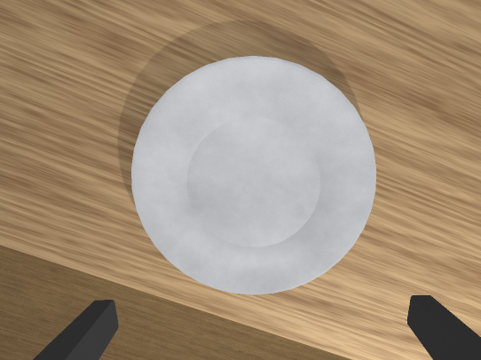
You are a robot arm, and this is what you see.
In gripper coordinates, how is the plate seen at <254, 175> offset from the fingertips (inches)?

0.1 inches left; 0.6 inches up; 7.1 inches forward.

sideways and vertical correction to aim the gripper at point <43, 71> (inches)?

7.5 inches left; 4.3 inches up.

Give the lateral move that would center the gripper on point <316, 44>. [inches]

2.0 inches right.

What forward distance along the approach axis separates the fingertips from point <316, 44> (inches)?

7.2 inches.

